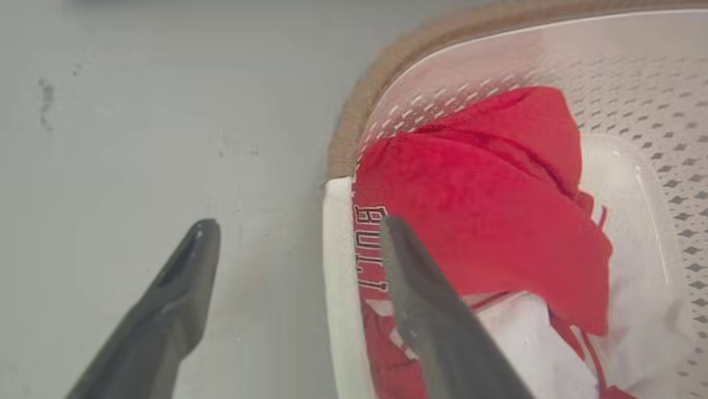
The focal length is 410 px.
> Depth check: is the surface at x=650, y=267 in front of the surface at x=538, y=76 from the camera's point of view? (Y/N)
N
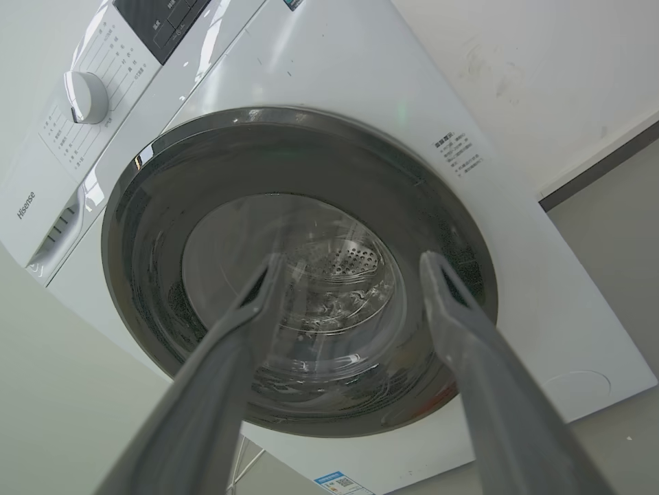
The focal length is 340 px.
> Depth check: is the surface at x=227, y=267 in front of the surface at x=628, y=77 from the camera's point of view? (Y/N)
Y
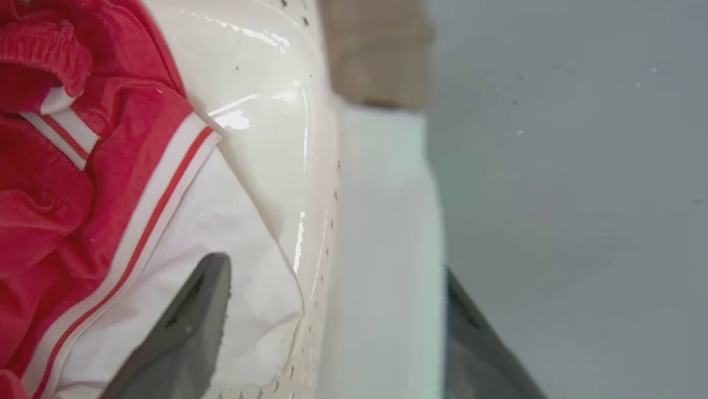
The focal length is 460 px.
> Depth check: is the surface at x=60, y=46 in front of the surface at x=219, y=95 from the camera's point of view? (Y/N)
Y
